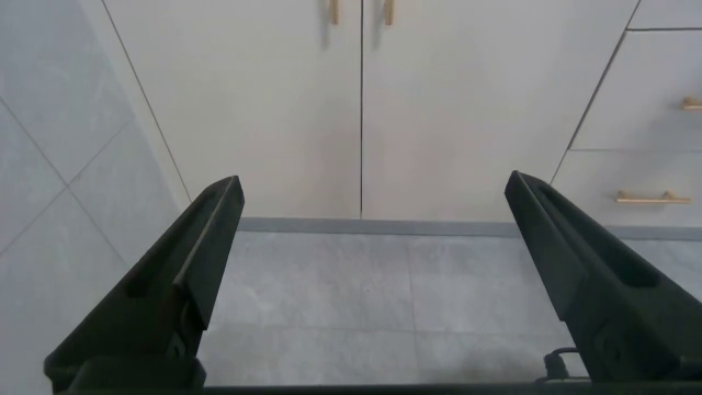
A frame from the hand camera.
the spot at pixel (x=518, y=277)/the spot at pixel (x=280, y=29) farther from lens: spot at pixel (x=518, y=277)
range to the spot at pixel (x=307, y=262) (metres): 0.980
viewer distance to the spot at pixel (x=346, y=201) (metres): 0.869
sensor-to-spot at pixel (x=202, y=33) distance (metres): 0.601
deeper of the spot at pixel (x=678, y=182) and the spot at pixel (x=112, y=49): spot at pixel (x=678, y=182)
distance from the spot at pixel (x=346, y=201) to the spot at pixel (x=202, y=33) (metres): 0.458
